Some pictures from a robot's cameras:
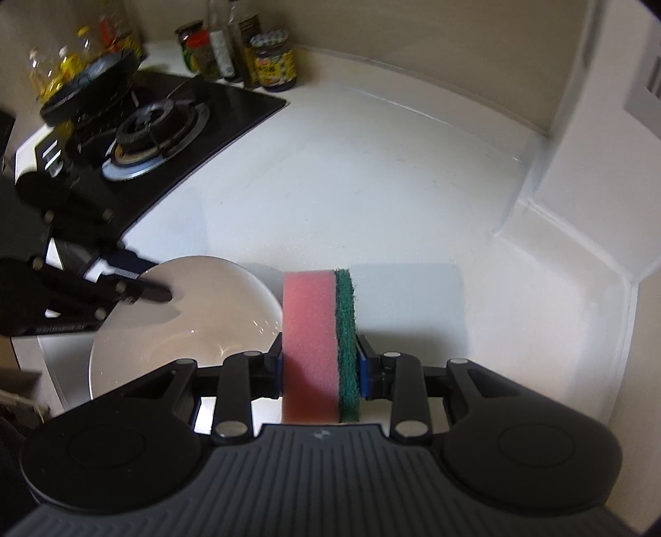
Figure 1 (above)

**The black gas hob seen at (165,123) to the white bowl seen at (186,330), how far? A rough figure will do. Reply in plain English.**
In the real scene, the black gas hob seen at (165,123) and the white bowl seen at (186,330) are separated by 32 centimetres, point to point.

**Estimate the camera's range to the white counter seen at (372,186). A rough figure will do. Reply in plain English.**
In camera coordinates, the white counter seen at (372,186) has a depth of 32 centimetres.

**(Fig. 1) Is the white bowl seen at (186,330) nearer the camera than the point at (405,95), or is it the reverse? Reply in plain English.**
When the white bowl seen at (186,330) and the point at (405,95) are compared by distance to the camera, the closer is the white bowl seen at (186,330).

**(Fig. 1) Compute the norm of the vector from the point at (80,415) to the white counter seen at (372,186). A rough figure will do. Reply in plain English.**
The straight-line distance between the point at (80,415) and the white counter seen at (372,186) is 32 centimetres.

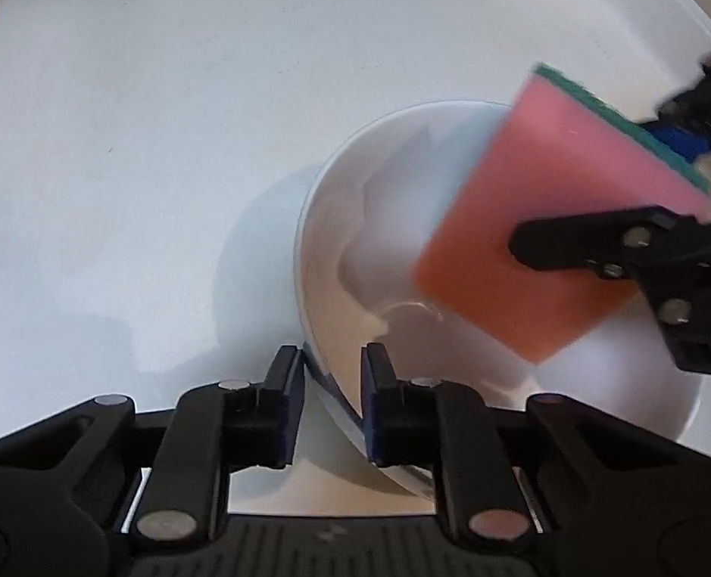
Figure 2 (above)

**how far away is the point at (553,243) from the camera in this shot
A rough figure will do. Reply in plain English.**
The z-distance from the camera to the point at (553,243) is 17 centimetres.

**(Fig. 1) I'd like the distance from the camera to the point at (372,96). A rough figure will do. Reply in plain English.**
Looking through the camera, the point at (372,96) is about 41 centimetres away.

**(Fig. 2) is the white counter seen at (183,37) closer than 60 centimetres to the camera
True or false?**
true

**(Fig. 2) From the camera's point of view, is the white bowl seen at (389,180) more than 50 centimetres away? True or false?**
false

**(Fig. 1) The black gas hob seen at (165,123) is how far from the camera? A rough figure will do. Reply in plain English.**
From where the picture was taken, the black gas hob seen at (165,123) is about 38 centimetres away.

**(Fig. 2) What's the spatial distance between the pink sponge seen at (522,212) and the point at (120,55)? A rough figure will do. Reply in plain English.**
In the real scene, the pink sponge seen at (522,212) and the point at (120,55) are separated by 24 centimetres, point to point.

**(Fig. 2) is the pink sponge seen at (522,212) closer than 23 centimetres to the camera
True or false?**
true

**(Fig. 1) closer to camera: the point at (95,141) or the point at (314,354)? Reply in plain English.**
Out of the point at (95,141) and the point at (314,354), closest to the camera is the point at (314,354).

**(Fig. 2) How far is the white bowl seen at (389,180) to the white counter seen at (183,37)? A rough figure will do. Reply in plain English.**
The white bowl seen at (389,180) and the white counter seen at (183,37) sit about 18 centimetres from each other.

